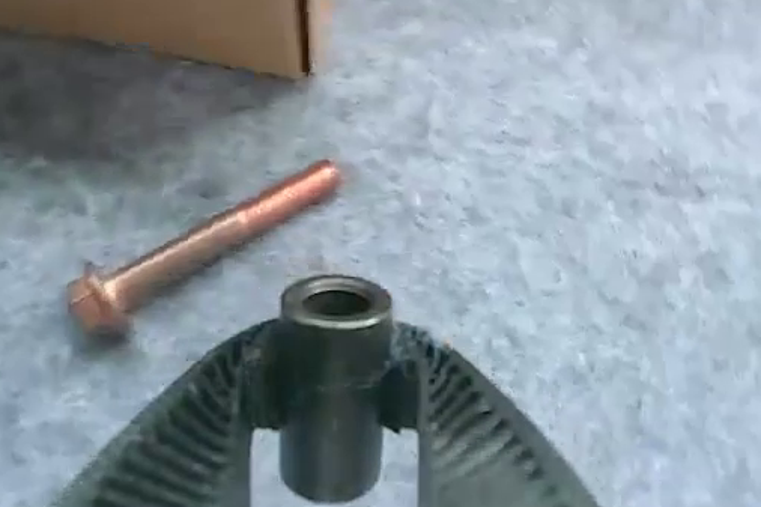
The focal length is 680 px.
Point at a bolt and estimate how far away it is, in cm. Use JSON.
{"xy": [202, 250], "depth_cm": 17.2}
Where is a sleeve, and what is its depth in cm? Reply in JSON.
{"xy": [331, 428], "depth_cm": 11.2}
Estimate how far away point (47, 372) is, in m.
0.166
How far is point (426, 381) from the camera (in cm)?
10.8
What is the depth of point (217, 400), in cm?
10.1
